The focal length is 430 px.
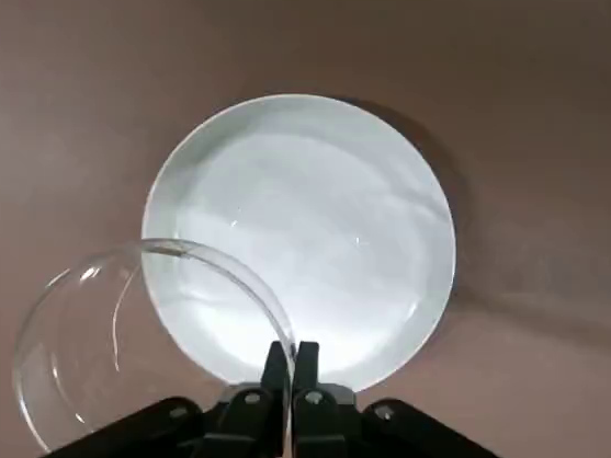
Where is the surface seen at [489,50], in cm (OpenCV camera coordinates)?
(10.3, -10.0, 23.2)

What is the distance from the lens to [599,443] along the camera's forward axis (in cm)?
26.7

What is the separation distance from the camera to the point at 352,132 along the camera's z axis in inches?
9.58

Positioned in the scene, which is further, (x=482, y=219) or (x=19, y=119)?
(x=19, y=119)

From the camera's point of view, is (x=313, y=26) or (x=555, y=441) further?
(x=555, y=441)

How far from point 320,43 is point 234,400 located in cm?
20.4

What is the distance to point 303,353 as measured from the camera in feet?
0.454

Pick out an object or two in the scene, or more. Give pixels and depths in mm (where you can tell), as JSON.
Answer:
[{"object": "white plate", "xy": [318, 220], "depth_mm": 261}, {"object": "clear petri dish", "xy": [131, 341]}]

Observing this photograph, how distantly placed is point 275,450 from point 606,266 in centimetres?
22.9

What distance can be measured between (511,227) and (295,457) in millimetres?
213

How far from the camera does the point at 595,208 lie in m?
0.240

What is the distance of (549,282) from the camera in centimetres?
25.2

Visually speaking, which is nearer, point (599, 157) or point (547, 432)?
point (599, 157)

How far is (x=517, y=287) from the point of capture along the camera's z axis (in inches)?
10.05

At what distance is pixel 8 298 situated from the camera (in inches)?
11.94

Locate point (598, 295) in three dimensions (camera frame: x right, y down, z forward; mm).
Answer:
(177, 40, 249)

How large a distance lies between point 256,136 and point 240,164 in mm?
20

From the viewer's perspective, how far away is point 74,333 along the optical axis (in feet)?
0.645
